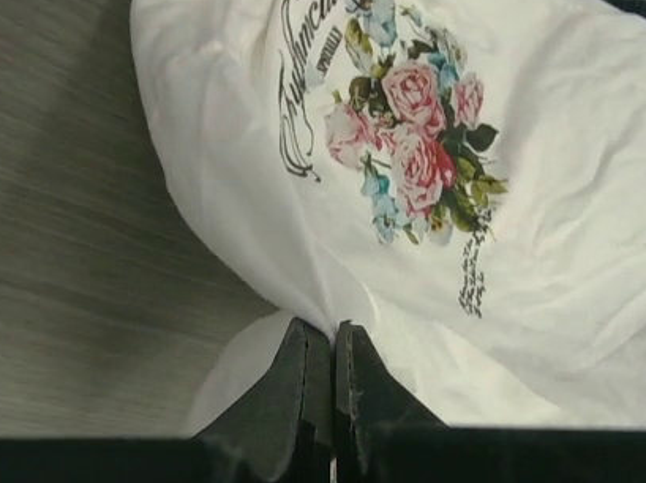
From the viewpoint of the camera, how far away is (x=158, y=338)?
0.365 metres

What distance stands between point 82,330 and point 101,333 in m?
0.010

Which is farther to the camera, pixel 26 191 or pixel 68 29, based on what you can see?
pixel 68 29

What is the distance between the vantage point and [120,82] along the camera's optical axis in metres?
0.367

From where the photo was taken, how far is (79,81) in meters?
0.352

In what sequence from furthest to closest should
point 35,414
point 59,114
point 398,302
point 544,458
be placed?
point 398,302, point 59,114, point 35,414, point 544,458

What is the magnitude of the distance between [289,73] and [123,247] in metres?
0.164

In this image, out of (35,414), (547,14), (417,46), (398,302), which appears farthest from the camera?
(547,14)

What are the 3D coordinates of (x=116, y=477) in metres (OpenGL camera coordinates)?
(-0.011, -0.012, -0.032)

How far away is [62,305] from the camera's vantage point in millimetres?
333

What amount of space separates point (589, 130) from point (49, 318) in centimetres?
50.7

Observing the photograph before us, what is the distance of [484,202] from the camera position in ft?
1.758

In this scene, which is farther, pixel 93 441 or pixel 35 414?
pixel 35 414

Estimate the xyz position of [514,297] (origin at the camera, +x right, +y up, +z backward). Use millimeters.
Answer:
(166, -49, -533)

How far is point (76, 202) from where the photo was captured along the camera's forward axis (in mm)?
343

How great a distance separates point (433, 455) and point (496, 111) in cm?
56.7

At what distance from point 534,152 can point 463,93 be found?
0.298 ft

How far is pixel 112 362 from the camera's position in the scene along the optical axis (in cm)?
34.7

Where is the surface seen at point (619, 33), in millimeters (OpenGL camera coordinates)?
(297, 208, -612)

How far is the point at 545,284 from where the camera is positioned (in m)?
0.552

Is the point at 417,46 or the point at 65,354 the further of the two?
the point at 417,46

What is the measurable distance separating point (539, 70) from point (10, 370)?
19.96 inches

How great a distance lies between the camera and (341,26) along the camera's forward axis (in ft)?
1.526
